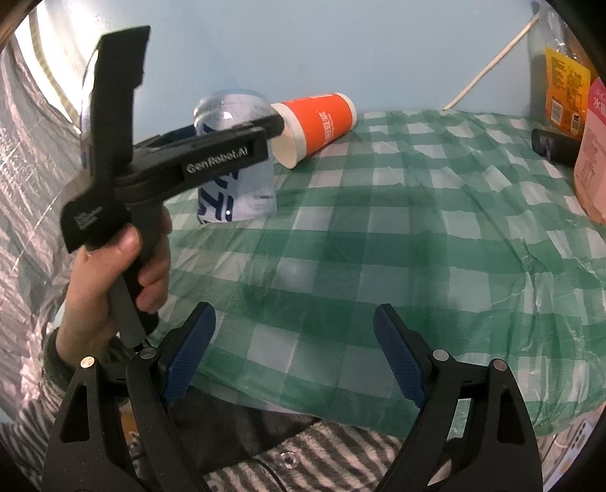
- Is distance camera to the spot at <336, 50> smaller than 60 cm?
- Yes.
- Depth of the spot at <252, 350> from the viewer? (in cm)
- It's 15.8 cm away.
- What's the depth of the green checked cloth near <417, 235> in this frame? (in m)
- Maybe 0.165 m.
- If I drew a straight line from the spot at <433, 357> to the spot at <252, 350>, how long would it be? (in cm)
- Just about 12.7 cm.
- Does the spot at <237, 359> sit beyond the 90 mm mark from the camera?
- Yes.
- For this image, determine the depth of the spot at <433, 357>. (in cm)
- 6.8 cm or so.
